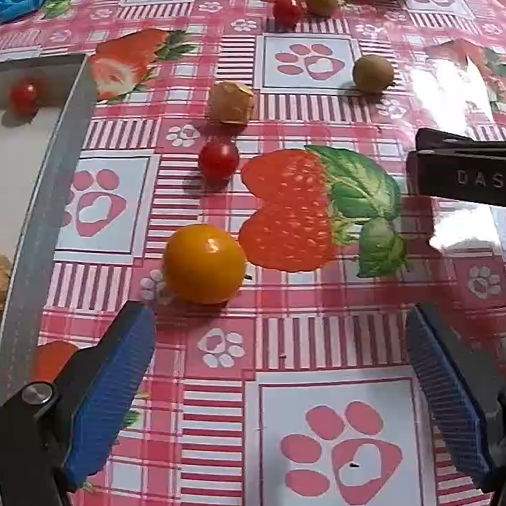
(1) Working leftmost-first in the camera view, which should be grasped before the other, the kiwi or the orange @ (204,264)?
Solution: the orange
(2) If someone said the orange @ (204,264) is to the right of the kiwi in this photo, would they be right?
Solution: no
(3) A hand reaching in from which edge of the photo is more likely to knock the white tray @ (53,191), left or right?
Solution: left
